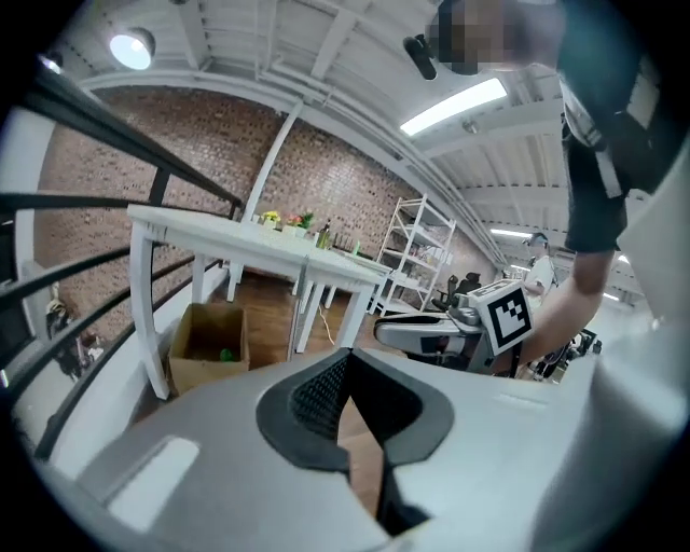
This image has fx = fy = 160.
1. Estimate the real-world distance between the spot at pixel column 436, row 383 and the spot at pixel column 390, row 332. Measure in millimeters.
132
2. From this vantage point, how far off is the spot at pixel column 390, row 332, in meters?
0.190
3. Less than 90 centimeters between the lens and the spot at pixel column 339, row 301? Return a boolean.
False
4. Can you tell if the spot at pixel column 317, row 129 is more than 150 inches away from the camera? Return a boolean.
False
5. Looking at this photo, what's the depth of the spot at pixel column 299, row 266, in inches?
15.6
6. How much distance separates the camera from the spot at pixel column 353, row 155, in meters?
2.011
